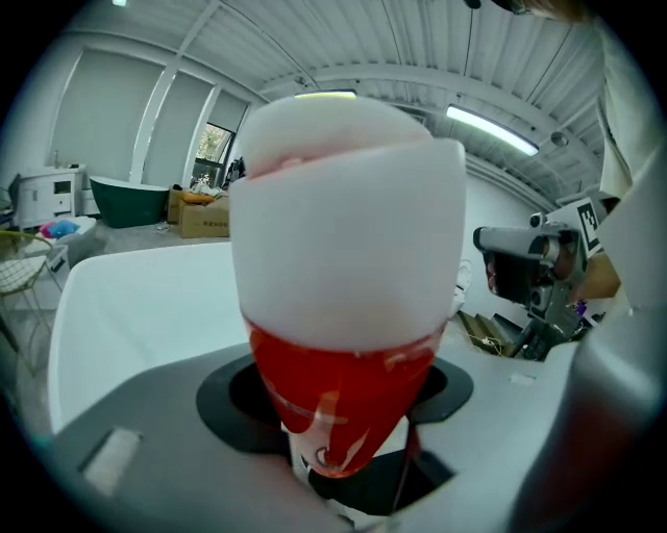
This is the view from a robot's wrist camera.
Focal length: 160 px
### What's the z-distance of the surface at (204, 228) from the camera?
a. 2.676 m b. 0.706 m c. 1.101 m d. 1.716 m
d

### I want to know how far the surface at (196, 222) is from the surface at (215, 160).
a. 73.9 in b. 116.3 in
a

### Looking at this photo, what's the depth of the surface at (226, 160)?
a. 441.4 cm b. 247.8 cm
b

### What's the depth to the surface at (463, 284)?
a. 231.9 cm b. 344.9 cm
a

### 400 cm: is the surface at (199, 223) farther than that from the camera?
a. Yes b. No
b

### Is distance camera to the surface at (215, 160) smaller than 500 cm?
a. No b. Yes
b

